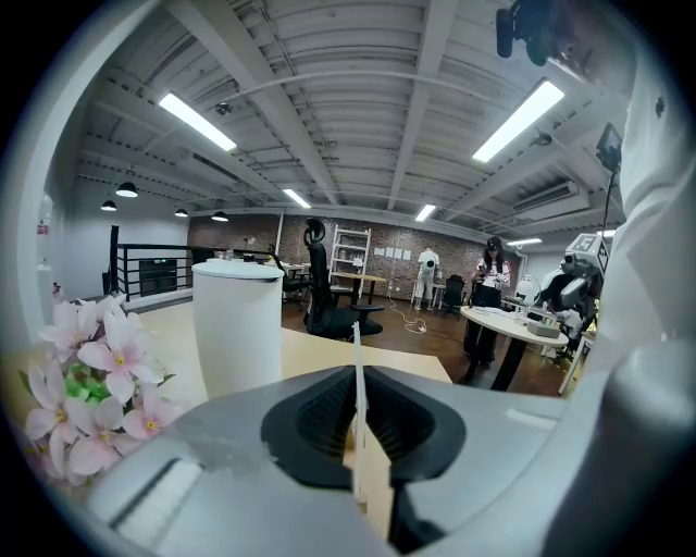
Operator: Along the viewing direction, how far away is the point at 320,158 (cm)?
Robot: 261.1 centimetres
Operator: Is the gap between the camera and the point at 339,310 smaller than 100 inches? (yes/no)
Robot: yes
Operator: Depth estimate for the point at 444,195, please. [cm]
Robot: 320.9 centimetres
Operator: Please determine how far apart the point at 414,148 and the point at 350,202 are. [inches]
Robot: 112.1 inches
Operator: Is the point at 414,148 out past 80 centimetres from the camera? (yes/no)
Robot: yes
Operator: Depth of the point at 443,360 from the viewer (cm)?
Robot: 175.5 centimetres
